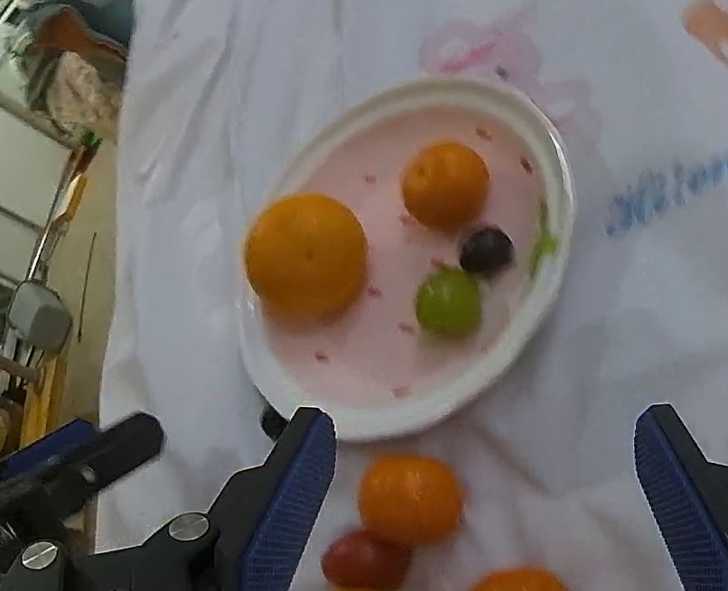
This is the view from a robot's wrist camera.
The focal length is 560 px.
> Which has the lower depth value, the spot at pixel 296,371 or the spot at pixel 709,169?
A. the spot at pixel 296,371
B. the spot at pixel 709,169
B. the spot at pixel 709,169
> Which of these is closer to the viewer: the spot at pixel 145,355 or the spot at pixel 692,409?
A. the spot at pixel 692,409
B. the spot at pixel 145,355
A. the spot at pixel 692,409
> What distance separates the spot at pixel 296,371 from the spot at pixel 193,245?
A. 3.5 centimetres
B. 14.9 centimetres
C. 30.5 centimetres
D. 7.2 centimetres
B. 14.9 centimetres
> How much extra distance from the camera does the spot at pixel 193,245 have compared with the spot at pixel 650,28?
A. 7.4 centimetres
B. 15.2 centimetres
B. 15.2 centimetres
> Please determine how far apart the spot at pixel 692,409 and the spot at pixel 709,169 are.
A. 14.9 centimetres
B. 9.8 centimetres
B. 9.8 centimetres
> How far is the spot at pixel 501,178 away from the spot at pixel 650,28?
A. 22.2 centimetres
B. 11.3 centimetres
B. 11.3 centimetres
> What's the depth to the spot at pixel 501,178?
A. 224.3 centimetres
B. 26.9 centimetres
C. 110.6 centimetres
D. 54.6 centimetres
B. 26.9 centimetres
